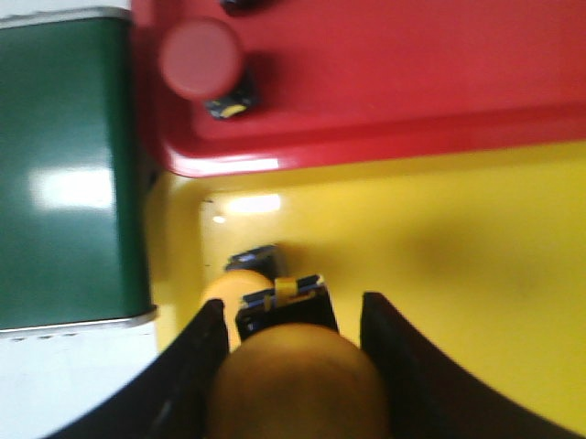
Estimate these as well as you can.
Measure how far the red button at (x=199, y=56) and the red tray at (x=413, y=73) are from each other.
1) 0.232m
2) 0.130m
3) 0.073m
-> 2)
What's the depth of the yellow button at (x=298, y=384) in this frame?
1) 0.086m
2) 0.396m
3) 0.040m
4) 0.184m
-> 1)
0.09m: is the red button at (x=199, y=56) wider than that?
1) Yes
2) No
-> 2)
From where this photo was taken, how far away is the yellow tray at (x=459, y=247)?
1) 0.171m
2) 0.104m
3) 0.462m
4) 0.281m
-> 4)
